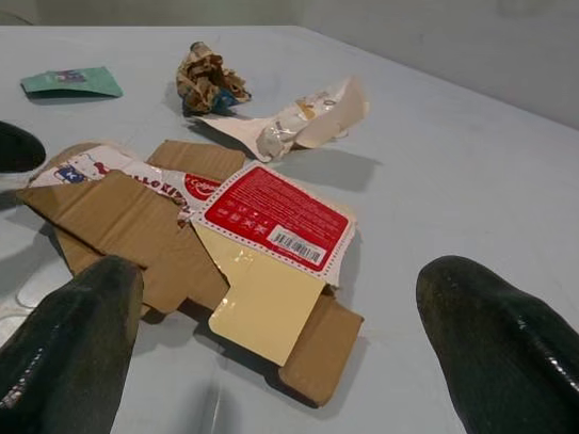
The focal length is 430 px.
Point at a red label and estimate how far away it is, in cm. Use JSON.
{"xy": [262, 208], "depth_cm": 25.9}
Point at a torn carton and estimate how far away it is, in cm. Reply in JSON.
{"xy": [111, 215], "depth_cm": 25.0}
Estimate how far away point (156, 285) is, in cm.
21.1
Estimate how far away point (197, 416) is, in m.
0.178
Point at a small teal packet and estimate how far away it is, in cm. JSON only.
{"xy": [95, 80], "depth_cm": 43.0}
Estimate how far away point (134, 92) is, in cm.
43.8
